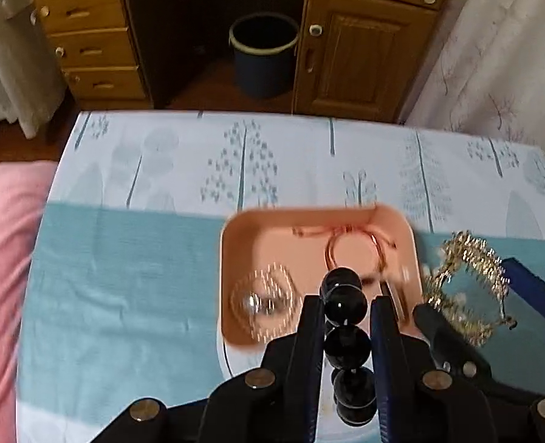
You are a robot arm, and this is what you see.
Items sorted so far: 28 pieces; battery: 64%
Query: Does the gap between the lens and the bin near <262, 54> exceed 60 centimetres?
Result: Yes.
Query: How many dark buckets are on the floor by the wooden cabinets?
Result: One
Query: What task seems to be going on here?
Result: Moving small accessories into or out of a tray
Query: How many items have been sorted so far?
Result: 28 pieces
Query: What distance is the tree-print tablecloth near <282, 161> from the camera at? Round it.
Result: 42 centimetres.
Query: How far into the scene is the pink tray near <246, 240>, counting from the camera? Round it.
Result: 37 centimetres.
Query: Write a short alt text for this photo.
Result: A dark gripper reaches over a pink tray holding small looped items on a white and teal tablecloth printed with trees.
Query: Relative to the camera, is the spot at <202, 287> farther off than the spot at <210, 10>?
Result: No.
